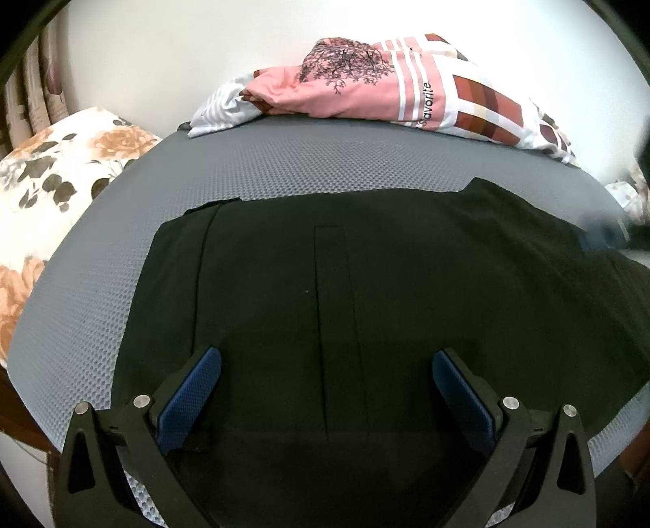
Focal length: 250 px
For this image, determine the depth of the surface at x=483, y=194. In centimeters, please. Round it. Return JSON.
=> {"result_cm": 19}
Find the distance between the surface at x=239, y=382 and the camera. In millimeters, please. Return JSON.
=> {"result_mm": 100}
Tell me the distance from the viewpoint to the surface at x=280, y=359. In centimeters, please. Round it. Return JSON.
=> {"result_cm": 11}
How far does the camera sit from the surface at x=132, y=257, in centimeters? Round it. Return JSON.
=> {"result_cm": 17}
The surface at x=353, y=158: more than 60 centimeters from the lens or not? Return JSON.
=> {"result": false}
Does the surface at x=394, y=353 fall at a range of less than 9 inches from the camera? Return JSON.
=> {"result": true}
